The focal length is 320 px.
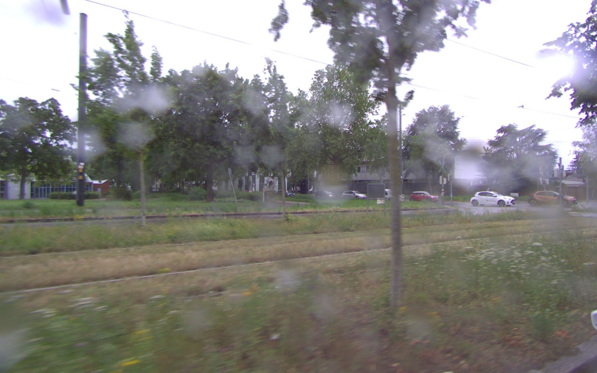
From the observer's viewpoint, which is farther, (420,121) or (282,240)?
(420,121)

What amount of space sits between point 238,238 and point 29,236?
512 cm

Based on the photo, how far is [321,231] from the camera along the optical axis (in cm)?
1074

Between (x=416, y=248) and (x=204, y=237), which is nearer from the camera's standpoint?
(x=416, y=248)

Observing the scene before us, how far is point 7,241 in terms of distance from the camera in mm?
7538

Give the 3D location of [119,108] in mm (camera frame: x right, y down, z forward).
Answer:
(-5809, -2421, 10329)

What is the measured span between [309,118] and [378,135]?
9426 mm

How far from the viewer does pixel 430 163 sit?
5802cm

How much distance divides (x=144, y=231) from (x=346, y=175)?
6901 cm

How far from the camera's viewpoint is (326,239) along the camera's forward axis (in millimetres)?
8651

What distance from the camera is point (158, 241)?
831cm

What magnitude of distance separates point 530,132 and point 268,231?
90.6 meters

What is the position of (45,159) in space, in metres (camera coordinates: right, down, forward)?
(-23.95, -2.41, 30.24)

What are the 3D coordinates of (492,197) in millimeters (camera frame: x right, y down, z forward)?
(19989, 1073, 33152)

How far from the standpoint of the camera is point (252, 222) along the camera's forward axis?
11.4 meters

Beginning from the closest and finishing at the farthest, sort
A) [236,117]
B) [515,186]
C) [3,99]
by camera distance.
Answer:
[236,117], [3,99], [515,186]

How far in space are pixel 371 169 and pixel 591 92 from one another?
6582cm

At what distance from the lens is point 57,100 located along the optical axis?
31.3 meters

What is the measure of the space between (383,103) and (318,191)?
48333 millimetres

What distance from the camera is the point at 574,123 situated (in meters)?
7.41

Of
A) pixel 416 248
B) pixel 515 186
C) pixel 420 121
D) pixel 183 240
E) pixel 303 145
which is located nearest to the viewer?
pixel 416 248

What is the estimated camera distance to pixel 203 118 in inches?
1020

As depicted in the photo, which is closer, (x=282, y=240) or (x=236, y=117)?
(x=282, y=240)
